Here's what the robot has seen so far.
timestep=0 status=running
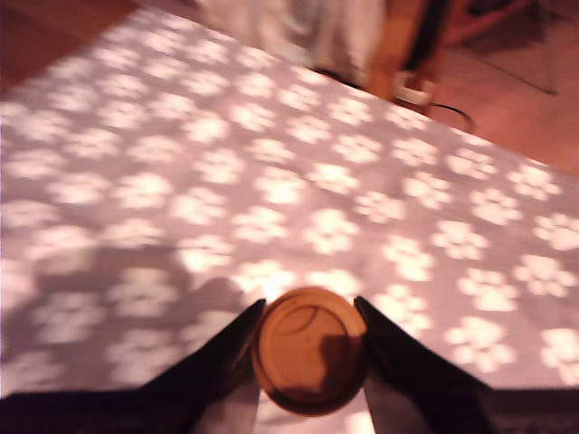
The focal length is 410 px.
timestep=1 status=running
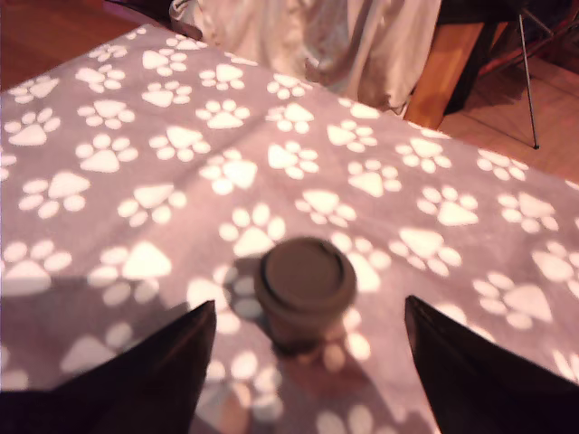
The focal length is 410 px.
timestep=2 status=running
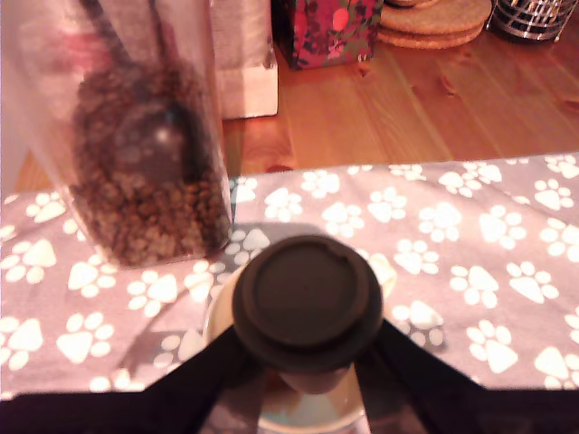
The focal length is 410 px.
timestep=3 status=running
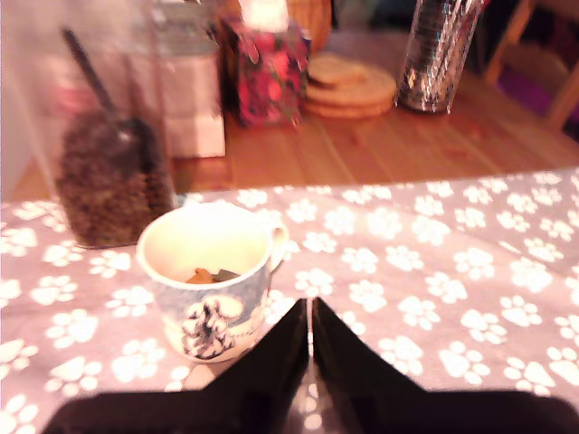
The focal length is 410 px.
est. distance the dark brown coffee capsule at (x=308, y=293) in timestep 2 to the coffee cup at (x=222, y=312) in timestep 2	109 mm
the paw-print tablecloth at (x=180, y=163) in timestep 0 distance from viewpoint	307 mm
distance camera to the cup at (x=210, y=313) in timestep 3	241 mm
